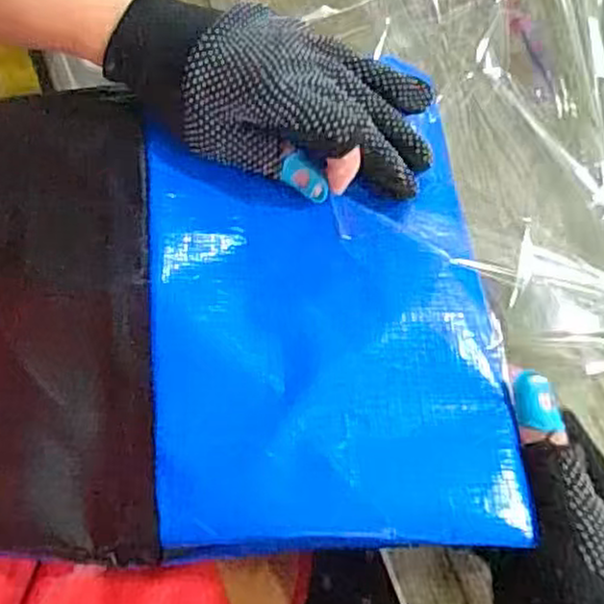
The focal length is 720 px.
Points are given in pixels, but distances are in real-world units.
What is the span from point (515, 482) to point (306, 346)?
10.6 cm

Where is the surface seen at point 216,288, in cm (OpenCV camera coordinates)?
(-4.2, -0.9, 34.3)

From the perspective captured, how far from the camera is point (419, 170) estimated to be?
0.370 metres

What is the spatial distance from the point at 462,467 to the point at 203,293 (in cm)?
13.7

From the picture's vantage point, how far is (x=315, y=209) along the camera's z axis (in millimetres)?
358

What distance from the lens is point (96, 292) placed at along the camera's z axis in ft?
1.104

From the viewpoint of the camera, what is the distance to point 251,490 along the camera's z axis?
1.086 ft

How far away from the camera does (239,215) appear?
0.355 m

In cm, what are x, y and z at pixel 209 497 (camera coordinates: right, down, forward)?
(-4.3, 8.0, 32.9)

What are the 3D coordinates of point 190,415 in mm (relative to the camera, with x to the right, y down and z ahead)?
(-52, 48, 332)

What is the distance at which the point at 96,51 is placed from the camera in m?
0.334

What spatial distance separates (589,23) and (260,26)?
0.815ft

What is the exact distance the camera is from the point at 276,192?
1.169 feet

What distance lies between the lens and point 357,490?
338 millimetres

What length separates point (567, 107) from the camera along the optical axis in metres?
0.470
